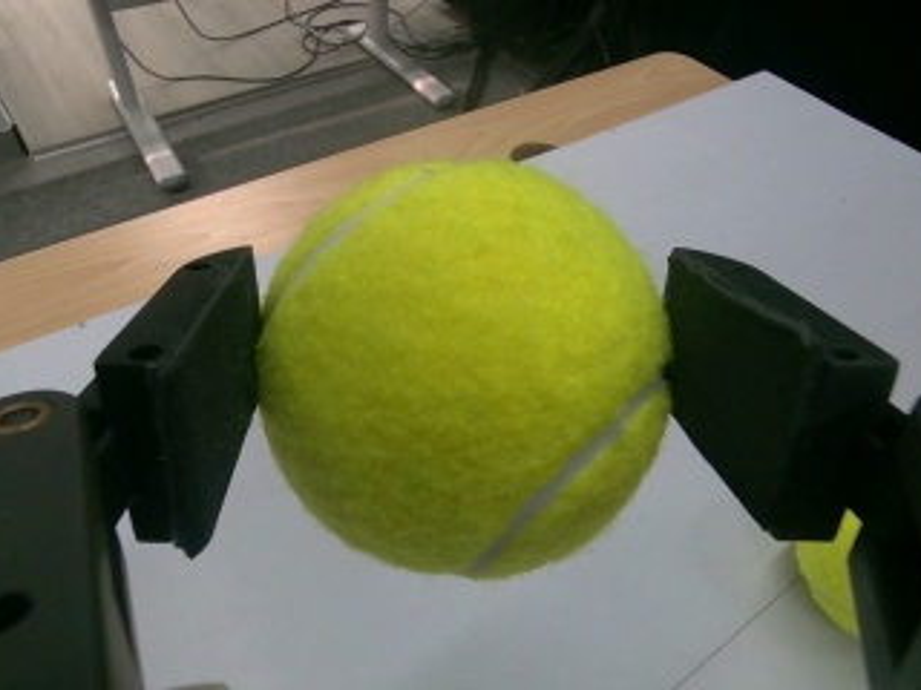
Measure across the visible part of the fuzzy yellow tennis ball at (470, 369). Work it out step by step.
True size ~ 6.4 cm
Edge pixels: (260, 369), (660, 369)
Size in the image = 660 - 260 = 400 px
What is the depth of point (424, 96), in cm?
174.4
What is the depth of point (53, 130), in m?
1.568
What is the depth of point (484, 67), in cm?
184.4
